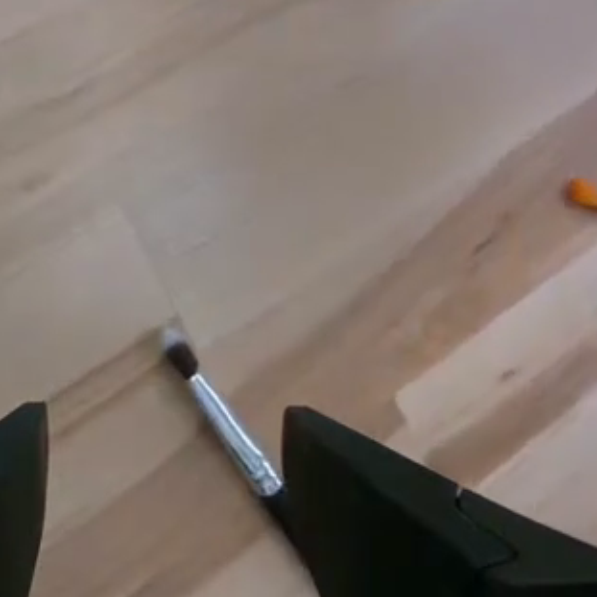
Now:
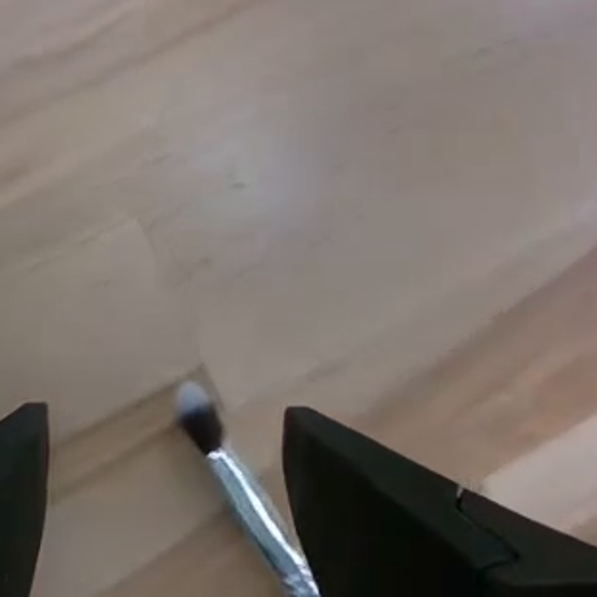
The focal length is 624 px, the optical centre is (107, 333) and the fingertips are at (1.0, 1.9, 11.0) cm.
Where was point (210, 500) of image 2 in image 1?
[193, 417]
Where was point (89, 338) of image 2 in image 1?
[95, 299]
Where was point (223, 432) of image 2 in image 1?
[198, 365]
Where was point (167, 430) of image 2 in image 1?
[156, 365]
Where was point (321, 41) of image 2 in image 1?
[245, 78]
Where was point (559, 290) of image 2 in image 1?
[428, 247]
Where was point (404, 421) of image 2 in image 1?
[329, 351]
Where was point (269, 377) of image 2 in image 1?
[229, 320]
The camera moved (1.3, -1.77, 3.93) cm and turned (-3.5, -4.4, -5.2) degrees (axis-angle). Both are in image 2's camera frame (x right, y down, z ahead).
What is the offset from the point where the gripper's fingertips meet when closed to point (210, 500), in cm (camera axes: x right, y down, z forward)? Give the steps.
Same point in image 1: (193, 417)
Lens distortion: small
Corrected for the turn = (193, 417) rotated by (3.5, 4.4, 5.2) degrees = (235, 389)
Parallax in y = 389 - 500 = -111 px
Pixels from centre = 389 - 333 = 56 px
Depth = (focal length × move down - pixels from centre × move ahead) / parallax = (624 × (-1.77) - 56 × 3.93) / (-111) = (-1104.48 - 220.08) / (-111) = -1324.56 / (-111) = 11.9 cm
Right of the camera = (x - centre x) × depth / focal length = (210 - 107) × 11.9 / 624 = 2.0 cm
Down from the camera = (y - centre y) × depth / focal length = (500 - 333) × 11.9 / 624 = 3.2 cm
Offset = (right, down, depth) - fingertips = (2.0, 3.2, 11.9) - (1.0, 1.9, 11.0) = (1.0, 1.3, 0.9) cm
Between the fingers? maybe
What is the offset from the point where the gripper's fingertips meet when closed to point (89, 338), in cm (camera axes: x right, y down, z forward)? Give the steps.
Same point in image 1: (95, 299)
Lens distortion: small
Corrected for the turn = (95, 299) rotated by (3.5, 4.4, 5.2) degrees = (148, 262)
Parallax in y = 262 - 338 = -76 px
Pixels from centre = 262 - 333 = -71 px
Depth = (focal length × move down - pixels from centre × move ahead) / parallax = (624 × (-1.77) - (-71) × 3.93) / (-76) = (-1104.48 - (-279.03)) / (-76) = -825.45 / (-76) = 10.9 cm
Right of the camera = (x - centre x) × depth / focal length = (89 - 107) × 10.9 / 624 = -0.3 cm
Down from the camera = (y - centre y) × depth / focal length = (338 - 333) × 10.9 / 624 = 0.1 cm
Offset = (right, down, depth) - fingertips = (-0.3, 0.1, 10.9) - (1.0, 1.9, 11.0) = (-1.3, -1.8, -0.1) cm
Between the fingers? maybe
